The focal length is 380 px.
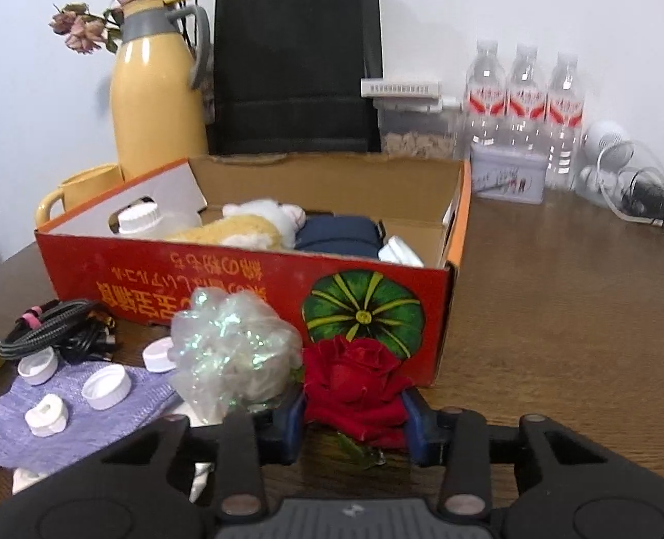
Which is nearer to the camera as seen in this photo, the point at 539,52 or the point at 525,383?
the point at 525,383

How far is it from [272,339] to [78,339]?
0.15 m

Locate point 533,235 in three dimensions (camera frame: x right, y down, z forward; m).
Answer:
(0.211, -0.040, 0.362)

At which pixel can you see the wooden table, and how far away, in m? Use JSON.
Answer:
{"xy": [585, 343], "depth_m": 0.206}

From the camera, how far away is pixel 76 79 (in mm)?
747

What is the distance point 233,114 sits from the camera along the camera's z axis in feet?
1.85

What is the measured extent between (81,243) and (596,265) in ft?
1.43

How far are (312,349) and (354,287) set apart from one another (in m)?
0.04

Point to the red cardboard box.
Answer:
(252, 287)

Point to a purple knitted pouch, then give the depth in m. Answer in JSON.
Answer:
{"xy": [72, 415], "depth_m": 0.167}

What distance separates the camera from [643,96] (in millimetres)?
422

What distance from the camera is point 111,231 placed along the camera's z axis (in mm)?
330

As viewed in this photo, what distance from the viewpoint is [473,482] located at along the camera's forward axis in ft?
0.19

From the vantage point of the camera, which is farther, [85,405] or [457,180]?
[457,180]

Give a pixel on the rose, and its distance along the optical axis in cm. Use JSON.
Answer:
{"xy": [354, 390], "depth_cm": 12.3}

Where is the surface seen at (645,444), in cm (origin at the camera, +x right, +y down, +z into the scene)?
(16.2, 8.7, 13.1)

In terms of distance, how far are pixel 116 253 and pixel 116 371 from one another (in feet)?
0.25

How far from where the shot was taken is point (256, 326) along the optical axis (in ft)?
0.53

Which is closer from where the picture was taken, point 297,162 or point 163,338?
point 163,338

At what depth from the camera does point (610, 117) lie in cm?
46.5

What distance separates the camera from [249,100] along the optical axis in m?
0.55
